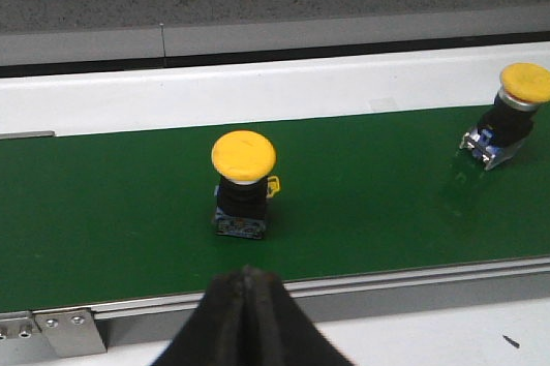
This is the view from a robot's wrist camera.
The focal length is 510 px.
**teleop here, will the yellow button at pixel (243, 154) fit between the pads at 6 cm open?
1. Yes
2. No**
1.

**For this image, determine the depth of the yellow button at pixel (243, 154).
1. 29.3 cm
2. 53.1 cm**
1.

